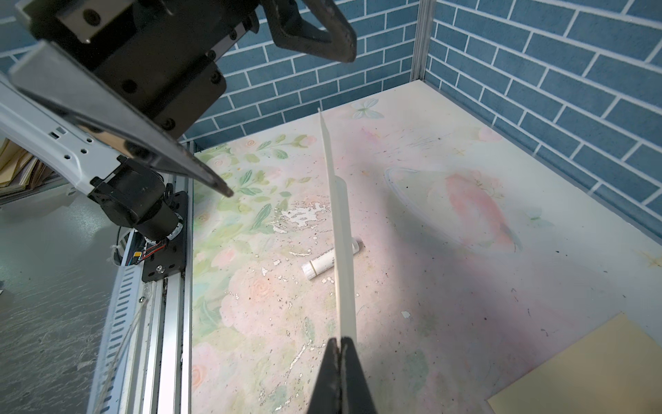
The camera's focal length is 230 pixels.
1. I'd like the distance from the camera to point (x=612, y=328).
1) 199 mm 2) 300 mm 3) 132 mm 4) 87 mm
2) 300 mm
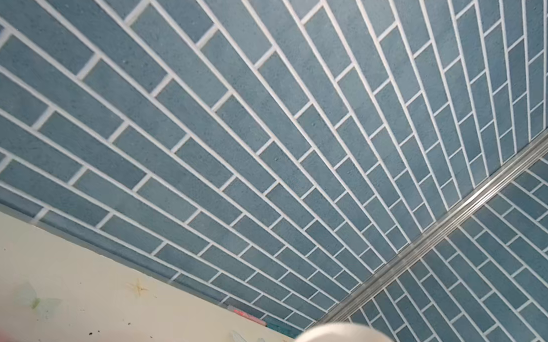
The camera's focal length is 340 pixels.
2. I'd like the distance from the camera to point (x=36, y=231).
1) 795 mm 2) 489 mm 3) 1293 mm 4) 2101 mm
2) 489 mm
